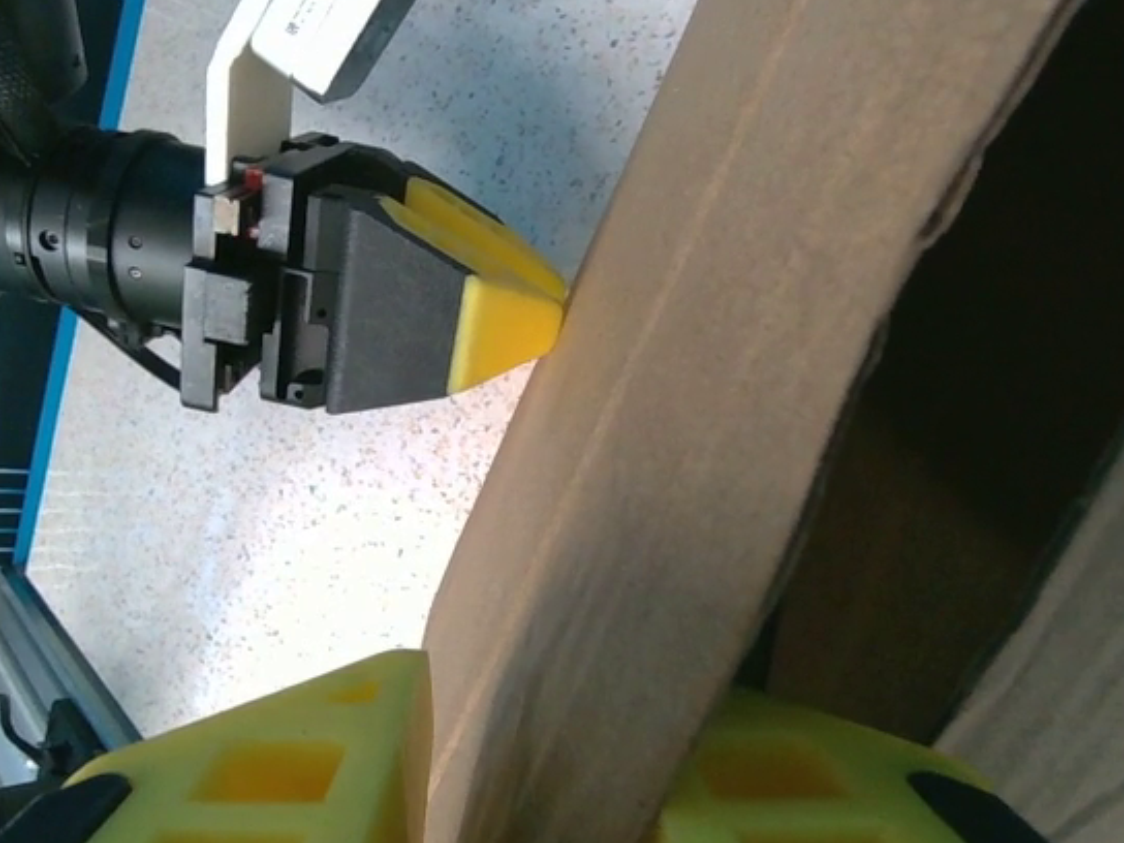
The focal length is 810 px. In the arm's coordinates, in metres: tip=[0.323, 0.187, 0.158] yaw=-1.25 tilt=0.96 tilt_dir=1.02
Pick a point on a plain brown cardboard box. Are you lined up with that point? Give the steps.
Plain brown cardboard box: at (656, 608)
Spot straight below the gripper: (919, 618)
Offset right in the image ≈ 0.030 m (as if seen from straight overhead; perspective puts the point's pixel left of the landing spot)
Offset up in the image ≈ 0.010 m
Image right, in the arm's axes = (cos(yaw), sin(yaw)) = (cos(-1.25), sin(-1.25)) = (0.315, -0.949)
Image up, in the arm's axes = (-sin(yaw), cos(yaw)) = (0.949, 0.315)
Move = offset right × image right + offset up × image up = 0.030 × (0.315, -0.949) + 0.010 × (0.949, 0.315) = (0.019, -0.025) m
Goal = tip + move = (0.323, 0.187) + (0.019, -0.025) = (0.342, 0.162) m
Length of the move = √(0.019² + (-0.025)²) = 0.031 m
Lined up (within 0.02 m)? 0.031 ≥ 0.02, so no
